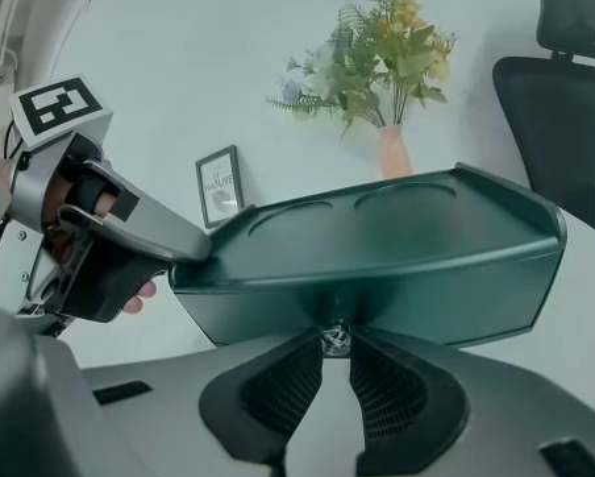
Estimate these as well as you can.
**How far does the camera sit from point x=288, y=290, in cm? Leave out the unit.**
10.1

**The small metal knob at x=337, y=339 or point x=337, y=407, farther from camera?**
point x=337, y=407

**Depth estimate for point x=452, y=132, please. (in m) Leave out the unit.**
0.318

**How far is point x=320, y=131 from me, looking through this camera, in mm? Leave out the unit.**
423

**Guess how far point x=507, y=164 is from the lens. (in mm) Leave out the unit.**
290

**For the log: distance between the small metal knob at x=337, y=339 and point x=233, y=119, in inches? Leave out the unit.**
21.9

